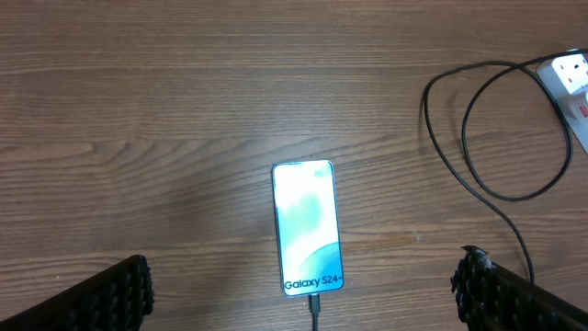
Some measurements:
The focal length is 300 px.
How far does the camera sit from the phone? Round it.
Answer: about 36 centimetres
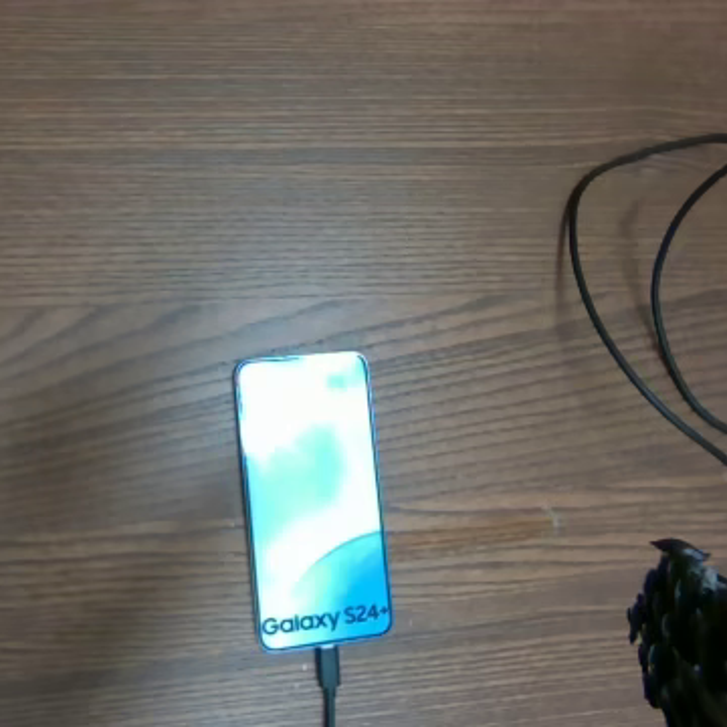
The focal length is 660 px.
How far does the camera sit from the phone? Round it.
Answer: about 37 centimetres
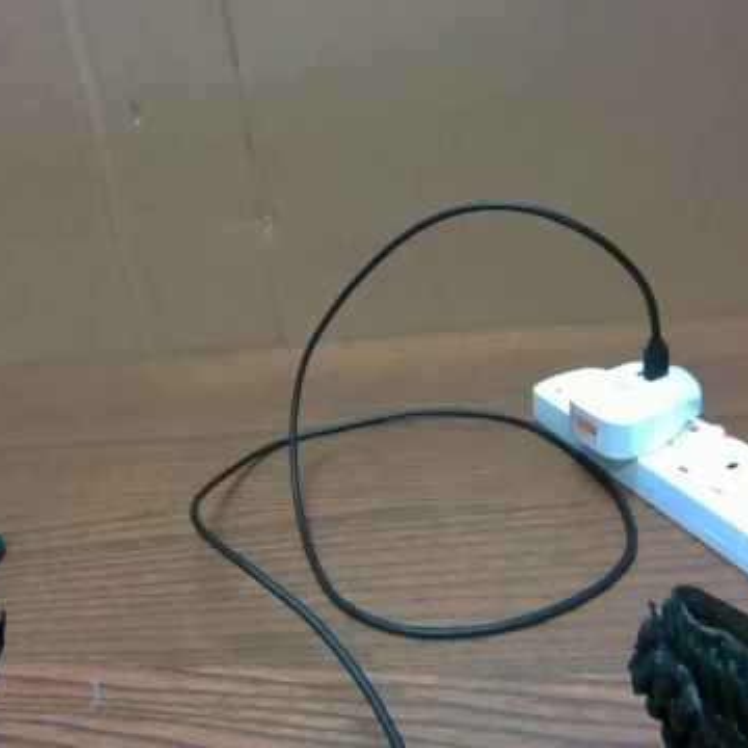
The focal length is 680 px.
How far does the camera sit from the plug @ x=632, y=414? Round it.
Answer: about 37 centimetres
